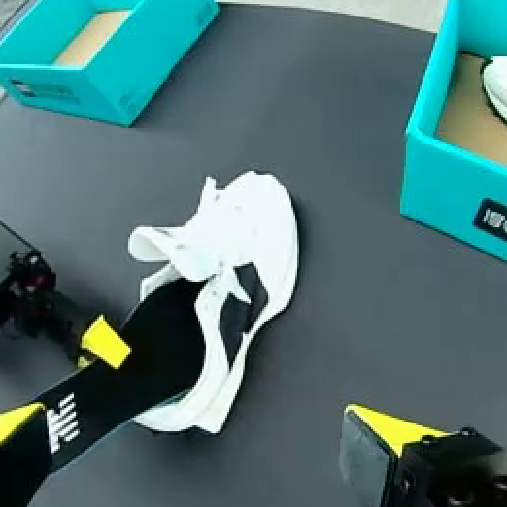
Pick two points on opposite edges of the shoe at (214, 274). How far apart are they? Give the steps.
True size ≈ 25.2 cm
Endpoints: (210, 179), (221, 426)
Size in pixels = sqrt((221 - 210)^2 + (426 - 179)^2) = 247 px
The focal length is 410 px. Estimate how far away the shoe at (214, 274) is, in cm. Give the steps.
Distance = focal length * true size / size in pixels = 410 * 25.2 / 247 = 41.8 cm
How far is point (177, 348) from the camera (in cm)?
35.4
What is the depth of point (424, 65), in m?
0.46
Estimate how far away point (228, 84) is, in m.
0.57
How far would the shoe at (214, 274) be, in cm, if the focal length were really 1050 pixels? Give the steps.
Distance = focal length * true size / size in pixels = 1050 * 25.2 / 247 = 107.1 cm
